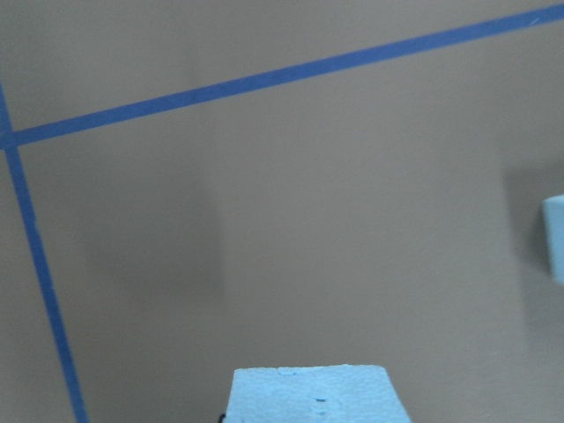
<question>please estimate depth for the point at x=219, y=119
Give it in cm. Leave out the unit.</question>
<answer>27.4</answer>
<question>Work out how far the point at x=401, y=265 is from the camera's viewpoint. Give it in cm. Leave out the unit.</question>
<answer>28.3</answer>
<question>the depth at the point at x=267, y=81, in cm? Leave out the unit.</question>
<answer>27.1</answer>
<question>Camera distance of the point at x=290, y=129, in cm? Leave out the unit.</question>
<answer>27.4</answer>
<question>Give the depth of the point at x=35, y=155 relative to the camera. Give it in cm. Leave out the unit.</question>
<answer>28.0</answer>
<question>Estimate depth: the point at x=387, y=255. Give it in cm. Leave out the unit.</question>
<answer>28.2</answer>
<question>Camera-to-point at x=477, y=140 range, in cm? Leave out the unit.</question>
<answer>27.2</answer>
